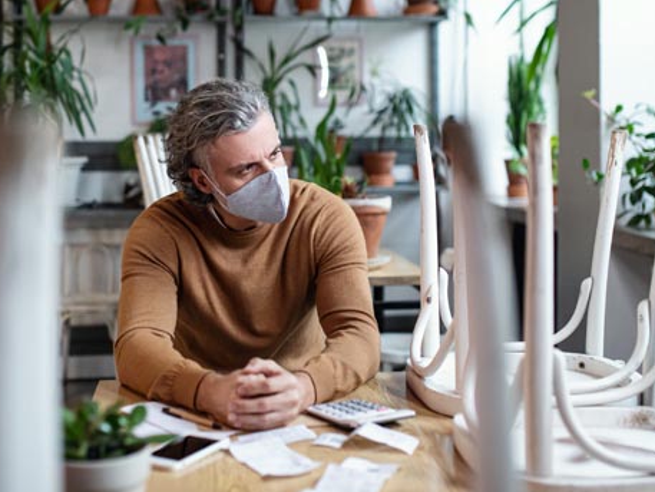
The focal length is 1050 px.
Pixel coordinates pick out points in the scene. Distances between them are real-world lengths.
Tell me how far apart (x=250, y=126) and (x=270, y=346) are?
43 cm

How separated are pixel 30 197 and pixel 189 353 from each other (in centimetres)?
152

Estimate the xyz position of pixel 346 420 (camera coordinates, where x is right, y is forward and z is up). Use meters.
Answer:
(0.03, 1.45, -0.24)

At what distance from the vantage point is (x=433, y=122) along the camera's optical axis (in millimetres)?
5239

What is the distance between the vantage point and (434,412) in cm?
152

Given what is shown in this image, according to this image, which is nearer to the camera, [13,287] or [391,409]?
[13,287]

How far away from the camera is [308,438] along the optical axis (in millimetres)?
1399

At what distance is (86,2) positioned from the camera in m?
4.87

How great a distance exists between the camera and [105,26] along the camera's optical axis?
506 cm

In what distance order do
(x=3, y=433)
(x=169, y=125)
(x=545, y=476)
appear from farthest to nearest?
1. (x=169, y=125)
2. (x=545, y=476)
3. (x=3, y=433)

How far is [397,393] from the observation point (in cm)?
167

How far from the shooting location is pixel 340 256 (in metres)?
2.01

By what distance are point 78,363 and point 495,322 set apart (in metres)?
4.73

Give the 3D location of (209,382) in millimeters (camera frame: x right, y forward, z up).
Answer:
(-172, 1543, -199)

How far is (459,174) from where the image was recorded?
2.17 ft

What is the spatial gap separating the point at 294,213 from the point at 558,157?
198cm

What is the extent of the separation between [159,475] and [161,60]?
4.09 metres

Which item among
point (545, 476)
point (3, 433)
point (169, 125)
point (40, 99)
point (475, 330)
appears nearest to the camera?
point (3, 433)

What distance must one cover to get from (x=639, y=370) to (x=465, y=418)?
97cm

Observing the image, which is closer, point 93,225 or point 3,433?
point 3,433

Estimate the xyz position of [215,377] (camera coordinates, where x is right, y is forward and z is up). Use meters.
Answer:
(-0.16, 1.54, -0.19)

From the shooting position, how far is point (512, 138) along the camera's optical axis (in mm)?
4916

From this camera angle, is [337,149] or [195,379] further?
[337,149]
